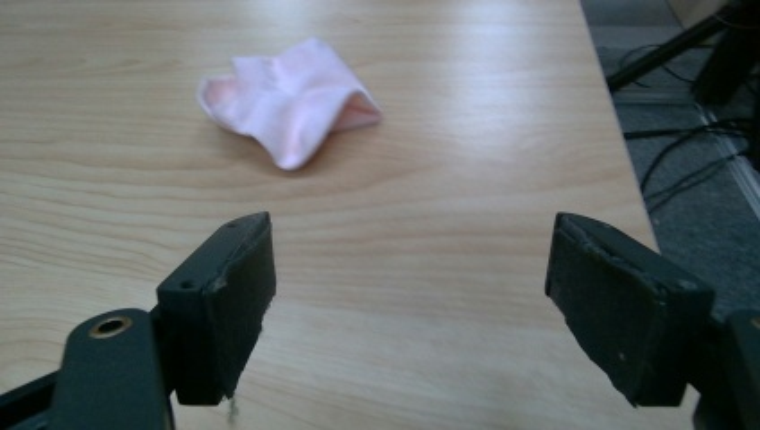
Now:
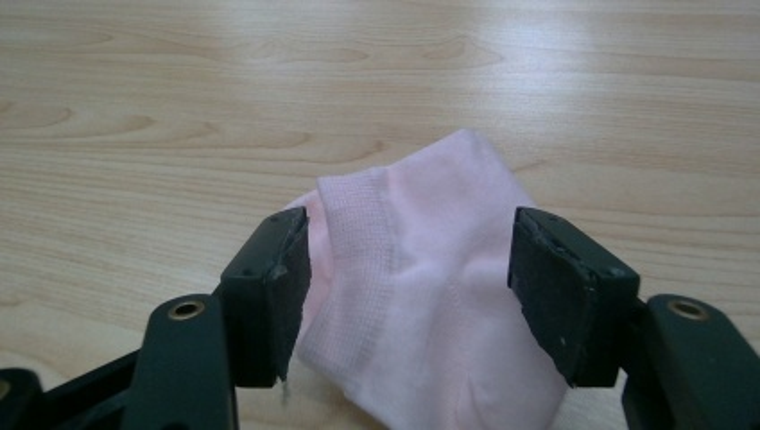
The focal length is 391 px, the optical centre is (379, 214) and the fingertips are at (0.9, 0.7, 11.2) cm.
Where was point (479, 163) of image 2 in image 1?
[318, 50]
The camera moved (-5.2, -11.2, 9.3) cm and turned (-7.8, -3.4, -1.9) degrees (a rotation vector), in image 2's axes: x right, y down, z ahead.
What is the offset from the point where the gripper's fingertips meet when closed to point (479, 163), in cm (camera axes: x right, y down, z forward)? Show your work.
Match in image 1: (318, 50)
Lens distortion: small
Corrected for the turn = (318, 50) rotated by (7.8, 3.4, 1.9) degrees = (345, -17)
Shift in y = -17 - 163 = -180 px
Pixels from centre = -17 - 214 = -231 px
Depth = (focal length * move down - pixels from centre * move ahead) / shift = (391 * (-11.2) - (-231) * 9.3) / (-180) = (-4379.2 - (-2148.3)) / (-180) = -2230.9 / (-180) = 12.4 cm
Right of the camera = (x - centre x) * depth / focal length = (479 - 379) * 12.4 / 391 = 3.2 cm
Down from the camera = (y - centre y) * depth / focal length = (163 - 214) * 12.4 / 391 = -1.6 cm
From the fingertips = (right, down, depth) - fingertips = (3.2, -1.6, 12.4) - (0.9, 0.7, 11.2) = (2.3, -2.3, 1.2) cm
Between the fingers? no
